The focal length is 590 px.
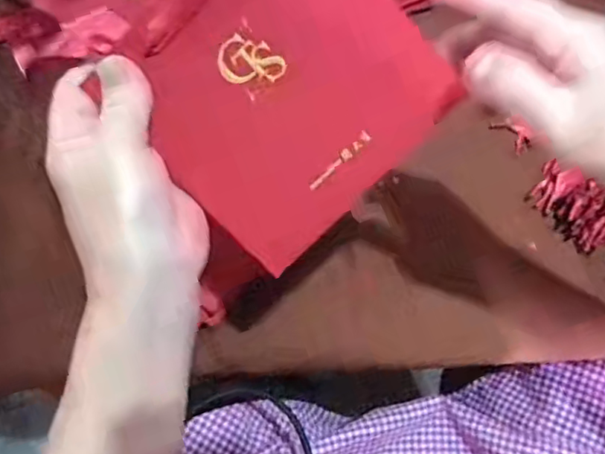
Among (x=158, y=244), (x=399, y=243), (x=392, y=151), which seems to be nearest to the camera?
(x=158, y=244)

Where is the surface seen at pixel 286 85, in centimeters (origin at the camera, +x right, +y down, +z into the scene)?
(-0.7, -7.2, 30.4)

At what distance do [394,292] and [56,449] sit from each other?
275mm

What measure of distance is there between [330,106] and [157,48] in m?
0.09

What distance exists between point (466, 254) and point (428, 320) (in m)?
0.06

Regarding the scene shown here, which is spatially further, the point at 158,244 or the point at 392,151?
the point at 392,151

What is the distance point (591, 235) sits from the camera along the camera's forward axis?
17.49 inches

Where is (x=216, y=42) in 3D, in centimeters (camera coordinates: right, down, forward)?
(-4.2, -9.1, 29.6)

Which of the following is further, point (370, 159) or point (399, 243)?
point (399, 243)

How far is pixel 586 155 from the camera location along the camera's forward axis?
26.4 cm

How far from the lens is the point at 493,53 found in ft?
0.89

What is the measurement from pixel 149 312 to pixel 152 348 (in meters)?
0.02

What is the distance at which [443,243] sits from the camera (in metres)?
0.46

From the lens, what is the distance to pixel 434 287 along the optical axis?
0.46m

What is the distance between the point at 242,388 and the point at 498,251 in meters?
0.23

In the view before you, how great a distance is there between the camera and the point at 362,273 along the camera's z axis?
0.47 m

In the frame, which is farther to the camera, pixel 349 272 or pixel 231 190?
pixel 349 272

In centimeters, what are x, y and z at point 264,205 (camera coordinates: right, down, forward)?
(-1.9, -1.1, 31.1)

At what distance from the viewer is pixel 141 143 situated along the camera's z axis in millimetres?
278

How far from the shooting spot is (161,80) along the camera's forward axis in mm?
295

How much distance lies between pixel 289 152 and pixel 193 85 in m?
0.06

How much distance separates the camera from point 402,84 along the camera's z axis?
30.0 cm

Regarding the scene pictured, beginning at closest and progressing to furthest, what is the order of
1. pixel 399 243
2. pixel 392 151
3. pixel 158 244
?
pixel 158 244, pixel 392 151, pixel 399 243
